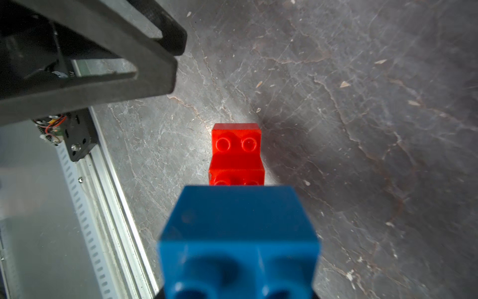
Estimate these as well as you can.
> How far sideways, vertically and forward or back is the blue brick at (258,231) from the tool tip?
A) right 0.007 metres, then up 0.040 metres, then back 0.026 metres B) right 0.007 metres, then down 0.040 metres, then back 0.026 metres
A
